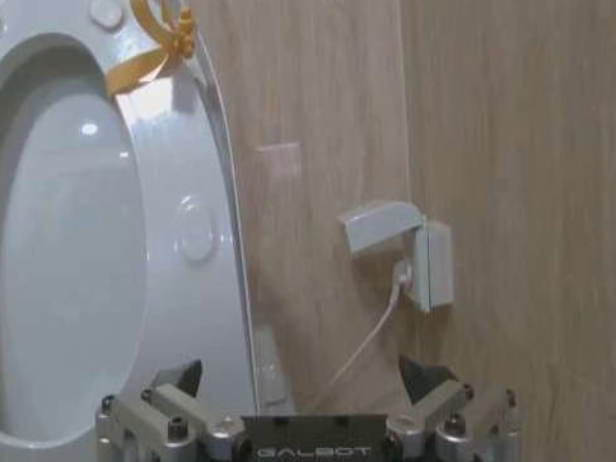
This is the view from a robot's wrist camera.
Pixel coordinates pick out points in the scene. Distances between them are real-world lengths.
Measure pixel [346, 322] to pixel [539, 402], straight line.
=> 13.2 inches
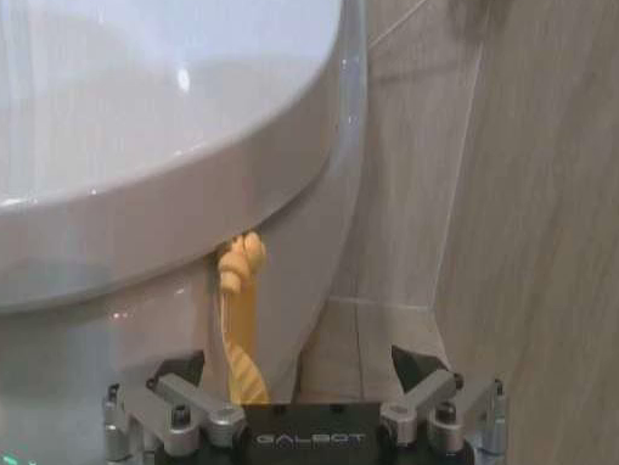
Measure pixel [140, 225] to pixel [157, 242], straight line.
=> 0.4 inches
